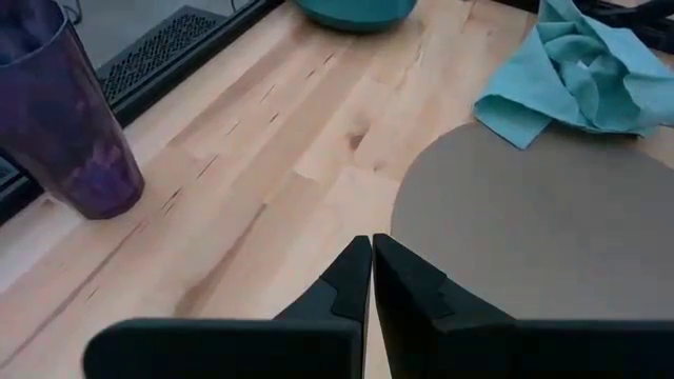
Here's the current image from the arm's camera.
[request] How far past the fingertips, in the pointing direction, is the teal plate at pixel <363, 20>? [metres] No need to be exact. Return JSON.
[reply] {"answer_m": 0.42}
